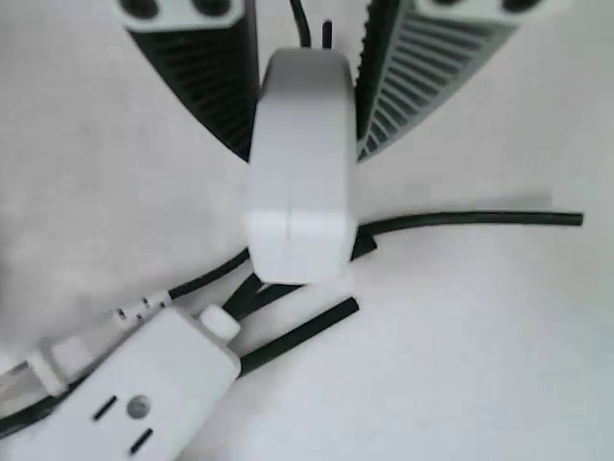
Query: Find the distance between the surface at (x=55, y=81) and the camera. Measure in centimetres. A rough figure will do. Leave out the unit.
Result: 15
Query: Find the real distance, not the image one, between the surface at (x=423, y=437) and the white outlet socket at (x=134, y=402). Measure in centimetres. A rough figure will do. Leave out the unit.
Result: 7
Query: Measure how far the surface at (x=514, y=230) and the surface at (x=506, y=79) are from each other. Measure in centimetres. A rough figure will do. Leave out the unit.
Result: 6
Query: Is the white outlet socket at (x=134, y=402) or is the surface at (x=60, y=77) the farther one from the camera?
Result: surface at (x=60, y=77)
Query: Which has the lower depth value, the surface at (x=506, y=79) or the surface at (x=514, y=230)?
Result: surface at (x=514, y=230)
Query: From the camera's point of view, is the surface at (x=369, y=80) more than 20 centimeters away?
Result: No.
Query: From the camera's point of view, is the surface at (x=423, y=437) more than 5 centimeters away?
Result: Yes.
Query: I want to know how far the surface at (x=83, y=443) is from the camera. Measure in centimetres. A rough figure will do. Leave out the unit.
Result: 9
